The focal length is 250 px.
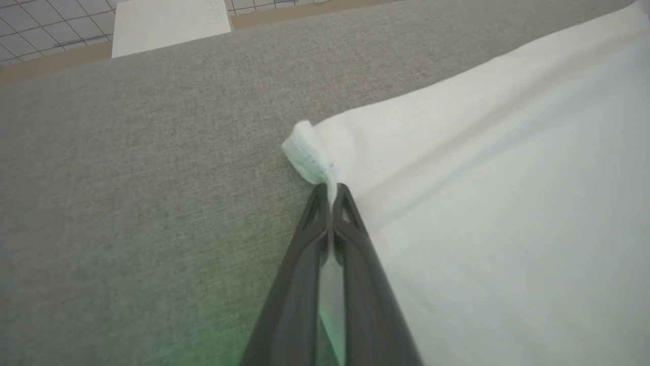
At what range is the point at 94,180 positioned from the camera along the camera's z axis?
95 millimetres

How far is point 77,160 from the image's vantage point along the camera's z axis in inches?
3.92

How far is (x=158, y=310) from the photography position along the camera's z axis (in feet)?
0.247

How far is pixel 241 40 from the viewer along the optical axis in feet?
0.449

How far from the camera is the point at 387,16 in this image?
0.502 feet

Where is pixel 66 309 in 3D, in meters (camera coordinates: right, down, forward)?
(-0.084, 0.044, 0.075)

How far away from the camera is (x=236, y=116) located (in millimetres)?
110

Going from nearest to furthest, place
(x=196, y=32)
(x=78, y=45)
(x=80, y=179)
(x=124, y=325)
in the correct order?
(x=124, y=325) → (x=80, y=179) → (x=196, y=32) → (x=78, y=45)

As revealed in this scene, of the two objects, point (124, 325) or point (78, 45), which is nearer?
point (124, 325)

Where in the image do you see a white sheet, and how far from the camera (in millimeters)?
[167, 23], 460 millimeters

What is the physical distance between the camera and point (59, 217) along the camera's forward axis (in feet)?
0.290

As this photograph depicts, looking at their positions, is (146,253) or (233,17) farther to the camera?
(233,17)

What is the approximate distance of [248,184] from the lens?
9.4 cm

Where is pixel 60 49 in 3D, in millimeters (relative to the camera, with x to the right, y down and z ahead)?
(-590, -279, 516)

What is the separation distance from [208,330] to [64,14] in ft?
2.386

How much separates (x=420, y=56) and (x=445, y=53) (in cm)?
1.5

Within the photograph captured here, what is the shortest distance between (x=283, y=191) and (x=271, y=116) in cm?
3.7

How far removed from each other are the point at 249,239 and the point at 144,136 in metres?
0.067

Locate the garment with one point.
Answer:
(307, 153)
